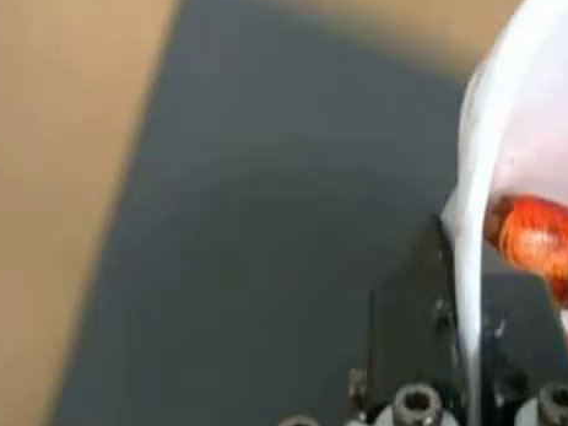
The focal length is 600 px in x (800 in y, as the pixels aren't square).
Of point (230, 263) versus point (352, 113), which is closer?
point (230, 263)

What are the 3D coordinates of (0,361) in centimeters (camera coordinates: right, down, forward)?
(-9.9, 4.0, 23.1)

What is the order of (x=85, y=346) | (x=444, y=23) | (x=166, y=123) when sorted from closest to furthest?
(x=85, y=346) < (x=166, y=123) < (x=444, y=23)

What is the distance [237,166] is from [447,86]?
0.137 metres

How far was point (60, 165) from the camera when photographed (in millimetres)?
274

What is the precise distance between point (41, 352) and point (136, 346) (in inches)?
1.28

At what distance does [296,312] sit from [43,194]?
4.27 inches

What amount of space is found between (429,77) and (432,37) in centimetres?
2.9

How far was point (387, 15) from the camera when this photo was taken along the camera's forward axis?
36.8cm

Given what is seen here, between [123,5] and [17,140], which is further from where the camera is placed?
[123,5]

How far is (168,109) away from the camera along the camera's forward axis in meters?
0.297

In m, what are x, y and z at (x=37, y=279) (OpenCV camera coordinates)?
(-0.092, 0.020, 0.248)

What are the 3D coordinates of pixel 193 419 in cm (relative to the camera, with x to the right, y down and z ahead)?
(-3.3, 5.8, 23.1)

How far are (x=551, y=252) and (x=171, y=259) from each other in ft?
0.501

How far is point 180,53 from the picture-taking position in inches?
12.41

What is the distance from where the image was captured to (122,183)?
27.3cm

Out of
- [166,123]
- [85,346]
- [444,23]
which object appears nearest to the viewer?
[85,346]

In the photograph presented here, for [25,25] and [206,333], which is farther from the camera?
[25,25]

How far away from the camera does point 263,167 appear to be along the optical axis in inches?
11.53

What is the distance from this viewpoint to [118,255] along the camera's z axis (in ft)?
0.842

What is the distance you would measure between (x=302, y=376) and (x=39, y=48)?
6.57 inches

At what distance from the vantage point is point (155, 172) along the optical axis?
0.279m

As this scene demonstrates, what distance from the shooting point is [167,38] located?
12.50 inches
